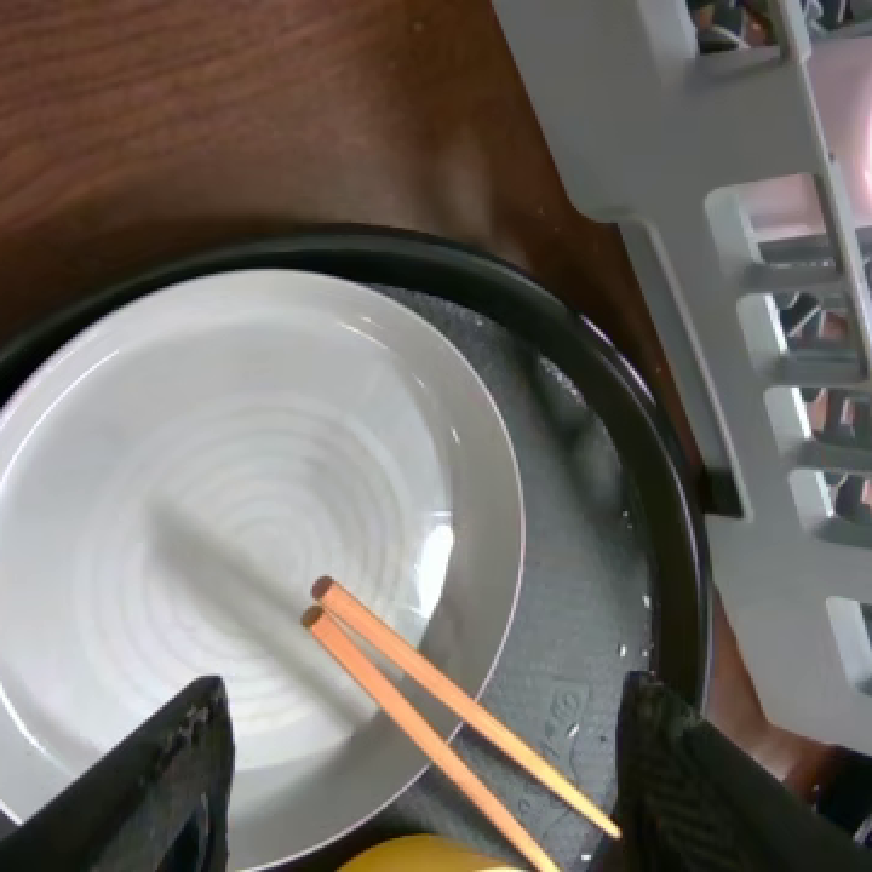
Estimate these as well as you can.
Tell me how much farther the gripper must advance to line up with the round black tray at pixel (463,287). 20cm forward.
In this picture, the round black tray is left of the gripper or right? Right.
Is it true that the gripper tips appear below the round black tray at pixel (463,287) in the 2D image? Yes.
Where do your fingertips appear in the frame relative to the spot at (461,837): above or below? Above.
